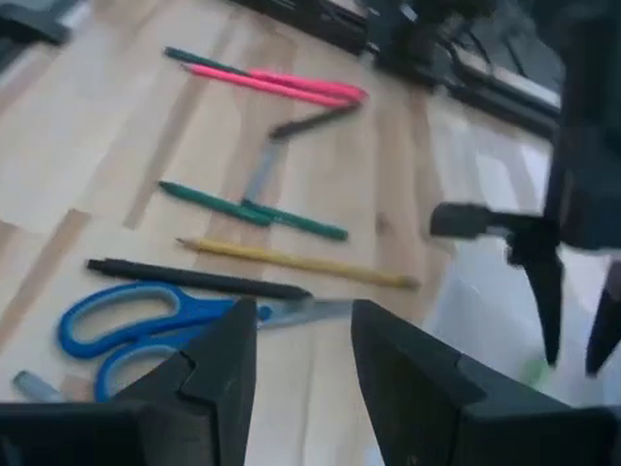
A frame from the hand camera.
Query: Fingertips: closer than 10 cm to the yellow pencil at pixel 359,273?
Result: Nope.
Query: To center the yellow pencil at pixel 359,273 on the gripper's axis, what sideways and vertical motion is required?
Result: Right: 6.1 cm and down: 8.1 cm.
